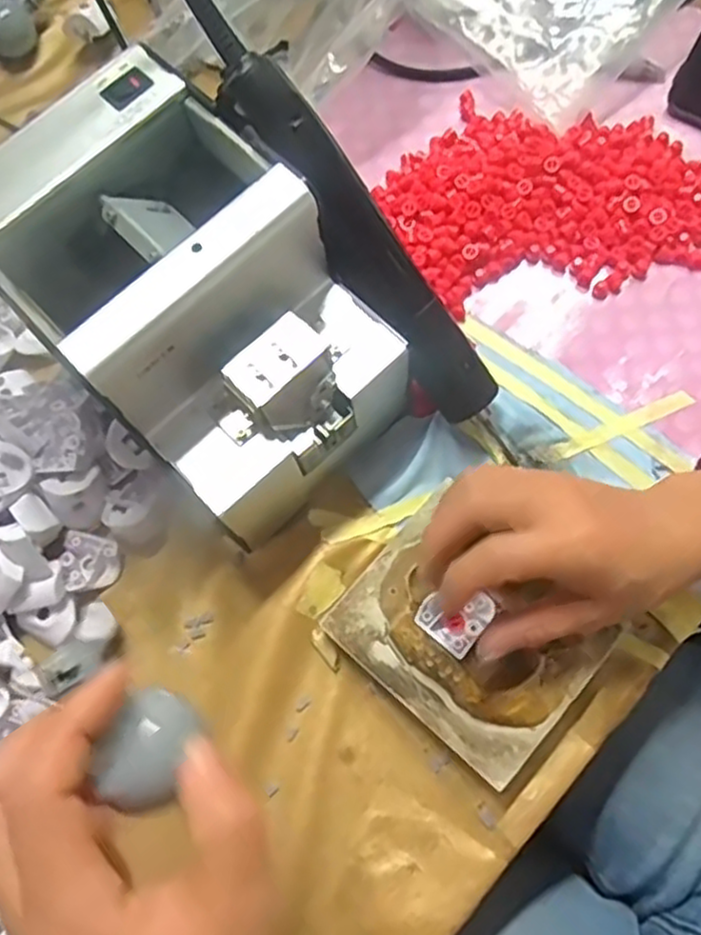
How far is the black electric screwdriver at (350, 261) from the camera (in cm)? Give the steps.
Opposite edges: (237, 63), (473, 417)
Actual span across the view ≈ 20.8 cm
Span in pixels = √((473 - 237)² + (417 - 63)²) = 425 px
Focal length ≈ 720 px
Distance = focal length · actual span / span in pixels = 720 · 20.8 / 425 = 35.2 cm
